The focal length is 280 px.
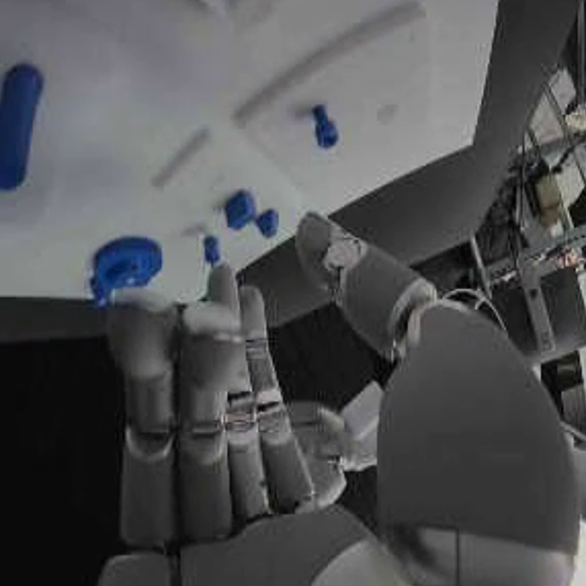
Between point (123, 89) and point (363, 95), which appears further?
point (363, 95)

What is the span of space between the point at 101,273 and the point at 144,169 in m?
0.098

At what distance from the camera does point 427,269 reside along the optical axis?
128.8 centimetres

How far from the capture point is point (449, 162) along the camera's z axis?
26.1 cm

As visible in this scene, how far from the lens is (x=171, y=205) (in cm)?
19.6

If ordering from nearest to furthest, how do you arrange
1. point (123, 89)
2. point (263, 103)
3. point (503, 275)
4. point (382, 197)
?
point (123, 89) → point (263, 103) → point (382, 197) → point (503, 275)

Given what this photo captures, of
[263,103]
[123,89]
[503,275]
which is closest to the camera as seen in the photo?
[123,89]

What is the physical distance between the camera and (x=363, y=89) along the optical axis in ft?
0.497

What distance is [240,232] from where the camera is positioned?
0.274 m

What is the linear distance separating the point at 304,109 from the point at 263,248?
0.593 feet

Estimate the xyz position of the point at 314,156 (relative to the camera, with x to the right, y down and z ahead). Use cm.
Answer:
(1.5, -8.4, 20.3)

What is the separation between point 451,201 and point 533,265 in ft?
3.388

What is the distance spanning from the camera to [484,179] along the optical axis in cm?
31.1

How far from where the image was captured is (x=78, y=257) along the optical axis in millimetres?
191

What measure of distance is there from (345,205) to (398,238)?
198 millimetres

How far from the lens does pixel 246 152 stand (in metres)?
0.179

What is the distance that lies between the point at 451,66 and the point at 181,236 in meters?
0.235

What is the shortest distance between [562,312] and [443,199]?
1134mm

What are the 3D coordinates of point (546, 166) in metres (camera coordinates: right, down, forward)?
(1.132, -0.527, 0.898)

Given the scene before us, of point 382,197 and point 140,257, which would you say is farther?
point 382,197

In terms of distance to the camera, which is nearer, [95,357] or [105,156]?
[105,156]

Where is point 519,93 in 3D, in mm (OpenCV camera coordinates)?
(188, -150, 169)

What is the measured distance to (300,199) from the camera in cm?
25.5
